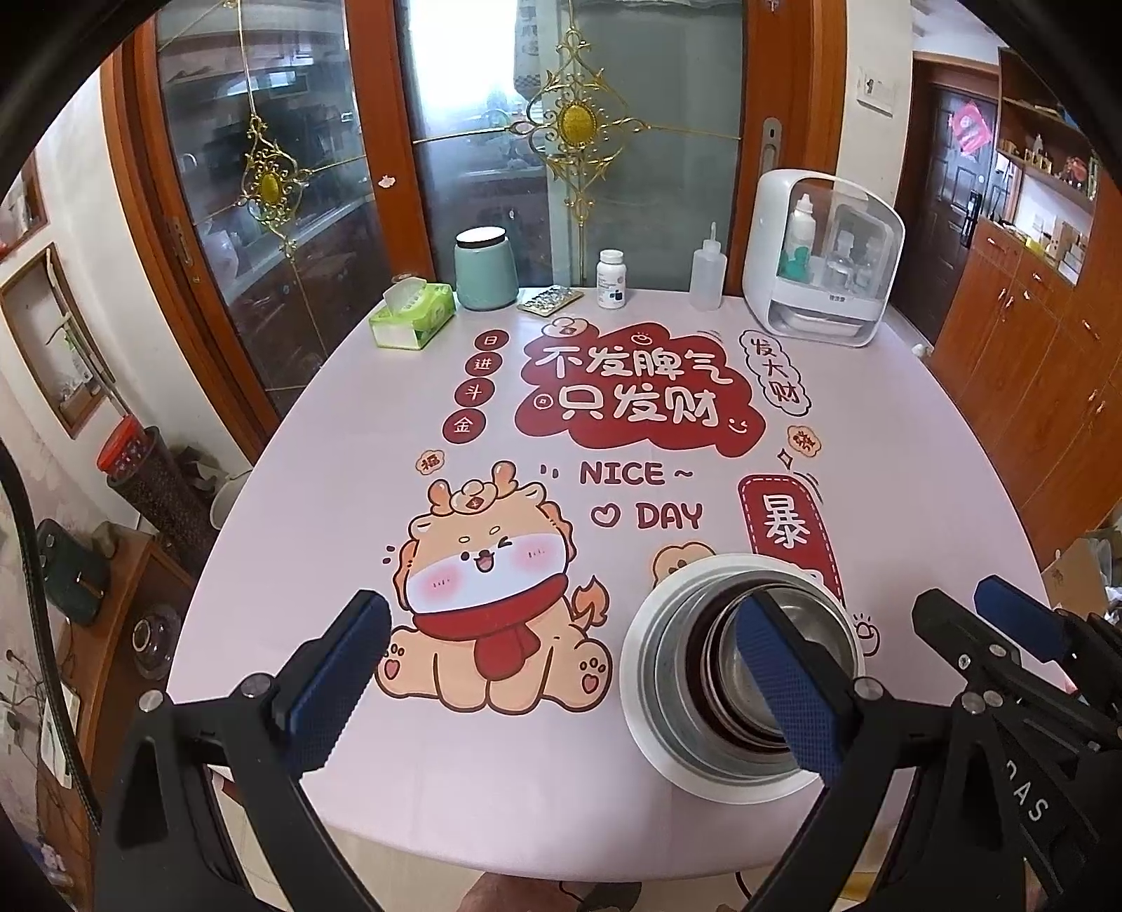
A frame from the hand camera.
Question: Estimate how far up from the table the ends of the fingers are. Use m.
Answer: 0.241 m

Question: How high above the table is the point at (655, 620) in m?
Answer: 0.019 m

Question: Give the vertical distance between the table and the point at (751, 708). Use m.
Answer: 0.083 m

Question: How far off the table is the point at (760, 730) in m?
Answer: 0.081 m

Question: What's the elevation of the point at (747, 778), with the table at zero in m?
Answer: 0.020 m

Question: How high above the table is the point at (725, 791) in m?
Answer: 0.018 m

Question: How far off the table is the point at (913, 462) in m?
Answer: 0.000 m

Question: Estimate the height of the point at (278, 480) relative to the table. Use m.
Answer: 0.000 m

